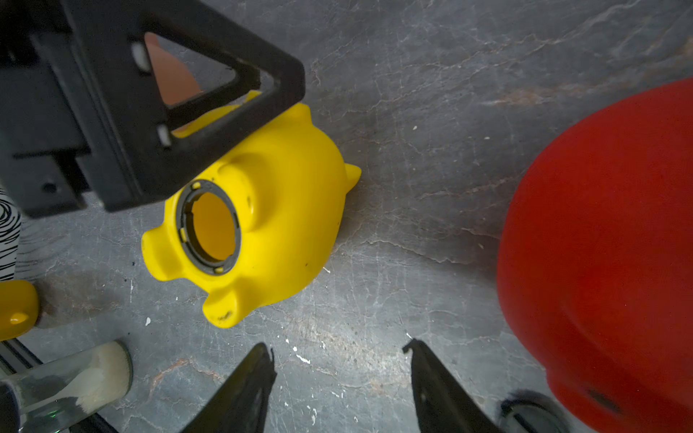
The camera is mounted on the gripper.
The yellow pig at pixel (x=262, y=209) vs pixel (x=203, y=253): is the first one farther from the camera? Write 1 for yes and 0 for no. 0
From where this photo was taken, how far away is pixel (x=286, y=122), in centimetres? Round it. 12
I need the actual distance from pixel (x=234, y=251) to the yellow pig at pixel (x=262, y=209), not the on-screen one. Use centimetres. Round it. 3
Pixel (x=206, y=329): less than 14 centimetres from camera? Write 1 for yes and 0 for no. 0
